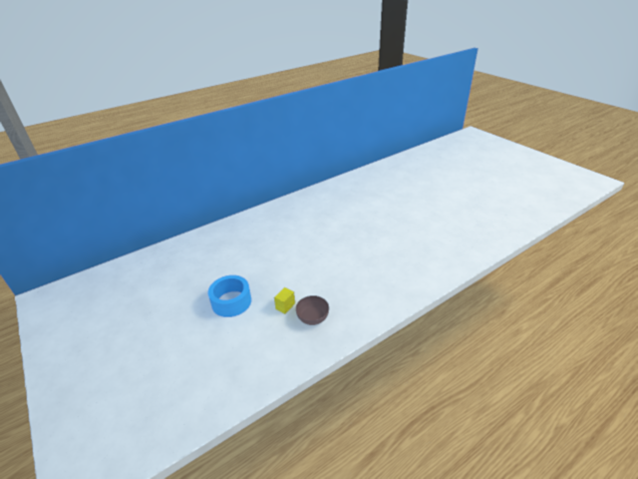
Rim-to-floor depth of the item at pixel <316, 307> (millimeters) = 30
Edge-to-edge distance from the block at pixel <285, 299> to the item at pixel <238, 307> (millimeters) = 67
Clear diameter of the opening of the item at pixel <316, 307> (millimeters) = 79
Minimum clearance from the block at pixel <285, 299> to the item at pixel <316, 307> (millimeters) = 22
